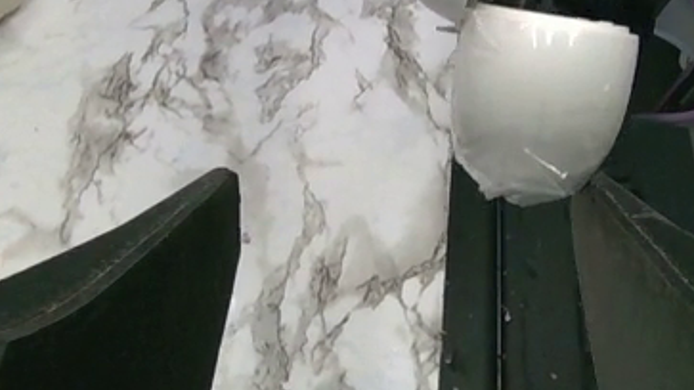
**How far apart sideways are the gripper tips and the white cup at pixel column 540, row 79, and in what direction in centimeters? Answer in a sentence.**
It comes to 1.9 cm to the right.

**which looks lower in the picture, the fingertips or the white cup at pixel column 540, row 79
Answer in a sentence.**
In the picture, the fingertips appear lower than the white cup at pixel column 540, row 79.

